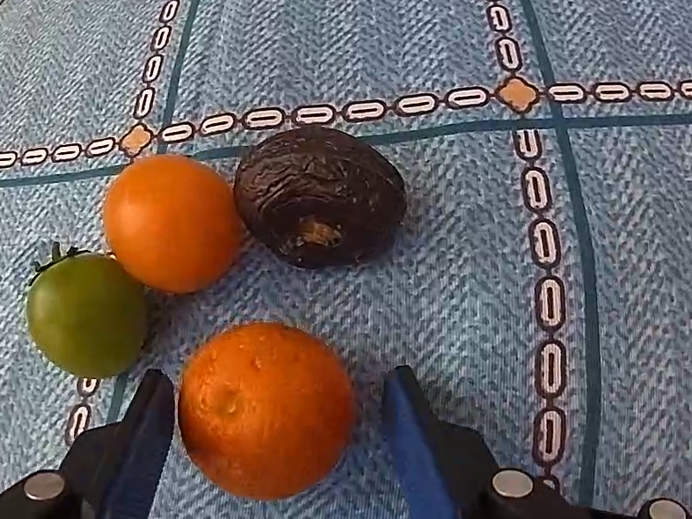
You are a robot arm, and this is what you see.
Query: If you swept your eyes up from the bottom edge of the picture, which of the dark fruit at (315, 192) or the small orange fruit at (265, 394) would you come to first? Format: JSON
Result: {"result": "the small orange fruit"}
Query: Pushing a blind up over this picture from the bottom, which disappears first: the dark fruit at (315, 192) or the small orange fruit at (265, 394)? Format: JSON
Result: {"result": "the small orange fruit"}
